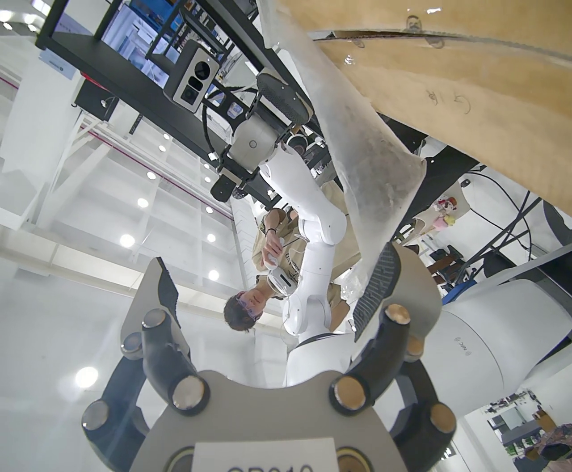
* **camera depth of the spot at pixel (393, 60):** 12.6cm
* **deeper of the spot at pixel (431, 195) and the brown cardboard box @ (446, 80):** the spot at pixel (431, 195)
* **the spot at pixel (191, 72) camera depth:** 22.7cm
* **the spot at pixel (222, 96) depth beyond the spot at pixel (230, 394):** 24.2cm
